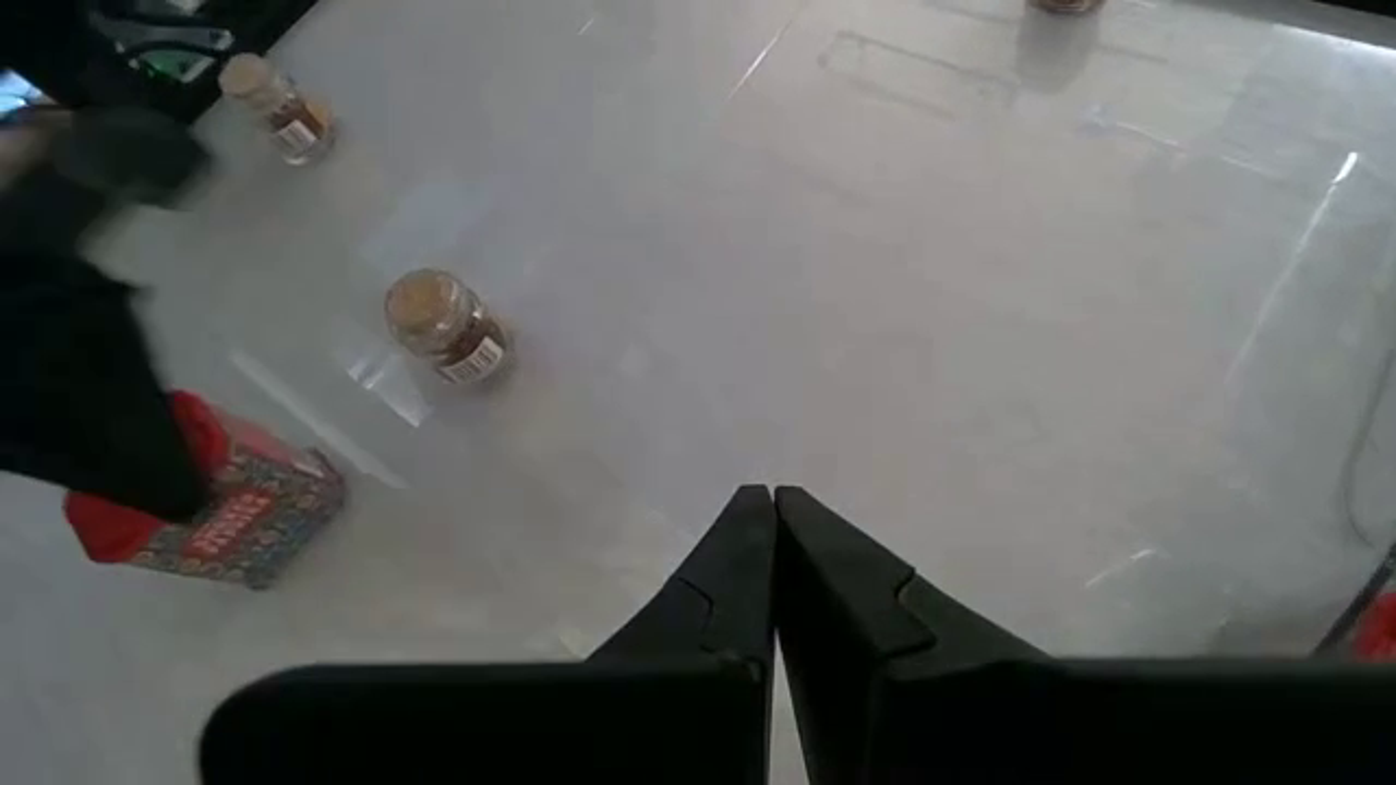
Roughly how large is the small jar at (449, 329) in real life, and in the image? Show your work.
Real size ≈ 5.9 cm
Endpoints: (400, 280), (491, 371)
Size in the image = √((491 − 400)² + (371 − 280)²) = 129 px
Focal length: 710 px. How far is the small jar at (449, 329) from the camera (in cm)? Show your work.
Depth = focal length × real size ÷ size in the image = 710 × 5.9 ÷ 129 = 32.5 cm
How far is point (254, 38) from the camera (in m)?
0.52
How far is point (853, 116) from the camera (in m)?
0.38
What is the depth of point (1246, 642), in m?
0.24
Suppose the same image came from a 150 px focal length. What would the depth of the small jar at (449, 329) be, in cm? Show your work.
Depth = focal length × real size ÷ size in the image = 150 × 5.9 ÷ 129 = 6.9 cm
